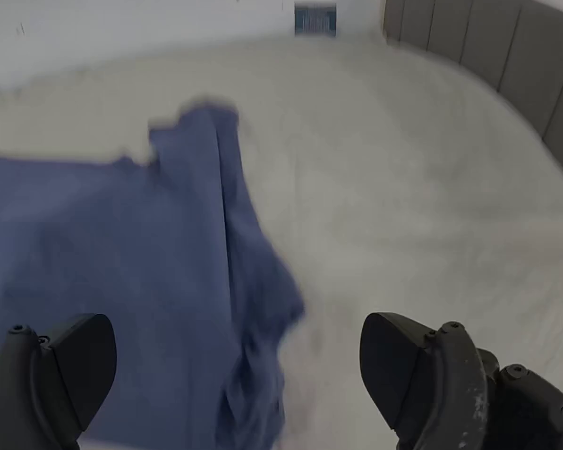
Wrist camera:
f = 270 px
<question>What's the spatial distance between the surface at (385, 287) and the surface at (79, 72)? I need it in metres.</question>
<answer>~1.093 m.</answer>
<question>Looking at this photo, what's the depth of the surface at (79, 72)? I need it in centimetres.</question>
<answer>~66.2 cm.</answer>
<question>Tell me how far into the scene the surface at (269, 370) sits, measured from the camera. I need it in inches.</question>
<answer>~7.5 in.</answer>
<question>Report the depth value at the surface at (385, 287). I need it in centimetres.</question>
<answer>~23.8 cm.</answer>
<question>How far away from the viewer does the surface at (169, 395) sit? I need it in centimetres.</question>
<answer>~16.8 cm.</answer>
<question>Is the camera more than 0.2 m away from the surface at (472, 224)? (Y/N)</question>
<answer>Y.</answer>
